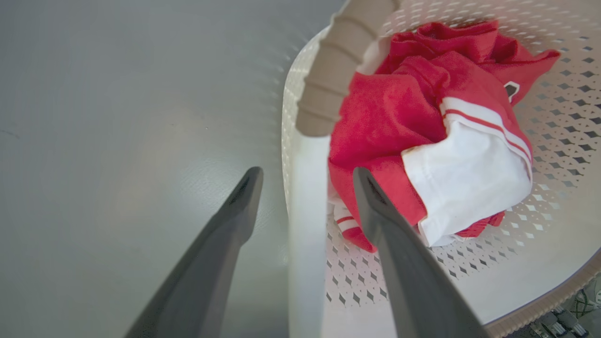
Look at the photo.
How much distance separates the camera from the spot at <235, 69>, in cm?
17.1 centimeters
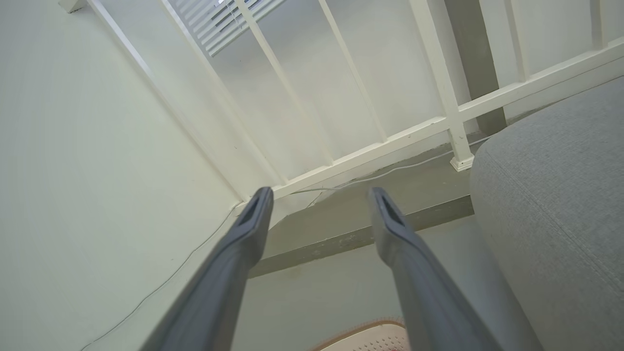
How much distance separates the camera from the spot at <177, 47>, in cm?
80.2 centimeters
